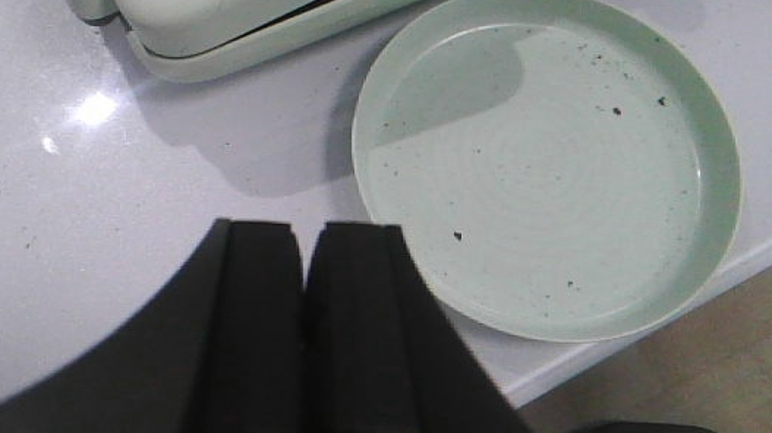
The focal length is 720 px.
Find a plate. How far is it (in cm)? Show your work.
Pixel: (547, 149)
Opposite edges: (355, 165), (737, 165)
Size in pixels = 737 − 355 = 382 px
True size ≈ 18.4 cm
Distance from the camera = focal length × true size / size in pixels = 720 × 18.4 / 382 = 34.7 cm
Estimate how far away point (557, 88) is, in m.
0.384
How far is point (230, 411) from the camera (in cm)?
7.4
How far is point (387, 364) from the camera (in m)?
0.080
